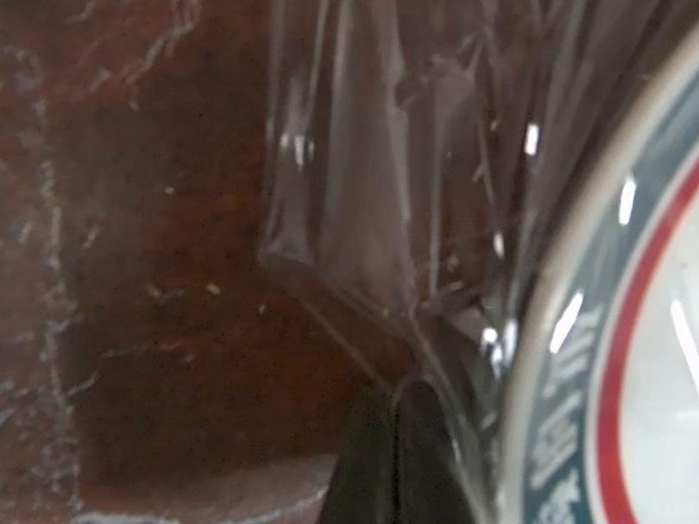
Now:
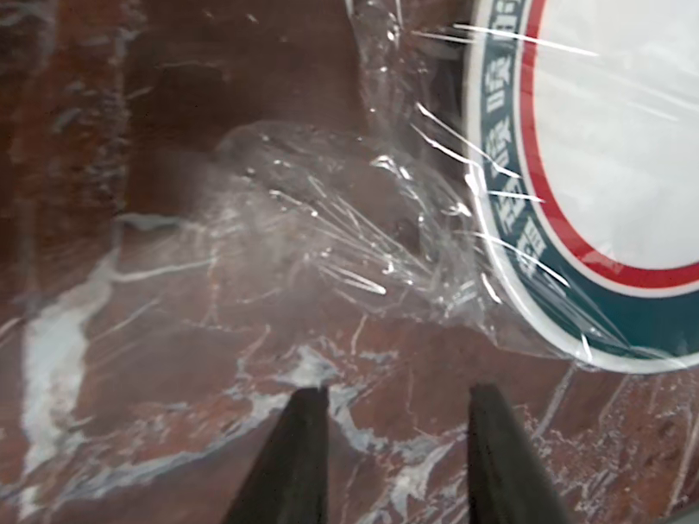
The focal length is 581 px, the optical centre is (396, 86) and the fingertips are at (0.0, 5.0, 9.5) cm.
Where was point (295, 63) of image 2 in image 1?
[280, 333]
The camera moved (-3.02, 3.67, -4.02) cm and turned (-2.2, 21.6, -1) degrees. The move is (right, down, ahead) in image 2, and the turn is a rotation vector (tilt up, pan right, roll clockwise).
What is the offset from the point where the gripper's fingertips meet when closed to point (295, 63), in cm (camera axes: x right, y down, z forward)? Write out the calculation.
Match in image 1: (280, 333)
Lens distortion: small
With the camera's turn undone = (280, 333) rotated by (2.2, -21.6, 1) degrees = (20, 341)
Parallax in y = 341 - 63 = 278 px
Pixels from centre = 341 - 86 = 255 px
Depth = (focal length * move down - pixels from centre * move ahead) / parallax = (581 * 3.67 - 255 * (-4.02)) / 278 = (2132.27 - (-1025.1)) / 278 = 3157.37 / 278 = 11.4 cm
Right of the camera = (x - centre x) * depth / focal length = (295 - 396) * 11.4 / 581 = -2.0 cm
Down from the camera = (y - centre y) * depth / focal length = (63 - 86) * 11.4 / 581 = -0.5 cm
From the fingertips = (right, down, depth) - fingertips = (-2.0, -0.5, 11.4) - (0.0, 5.0, 9.5) = (-2.0, -5.5, 1.9) cm
Would the fingertips close on that exact spot? no
